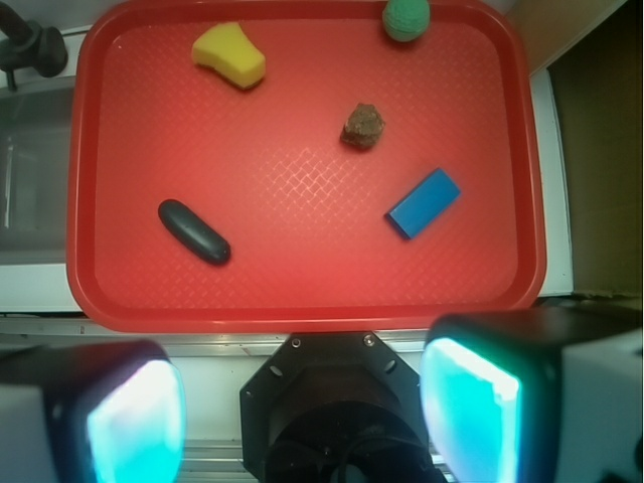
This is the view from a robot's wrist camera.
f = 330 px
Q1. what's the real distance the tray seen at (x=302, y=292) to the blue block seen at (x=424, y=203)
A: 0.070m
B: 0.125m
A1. B

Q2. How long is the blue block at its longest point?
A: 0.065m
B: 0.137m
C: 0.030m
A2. A

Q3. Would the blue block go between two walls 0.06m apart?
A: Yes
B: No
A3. A

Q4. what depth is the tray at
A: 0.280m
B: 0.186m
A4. A

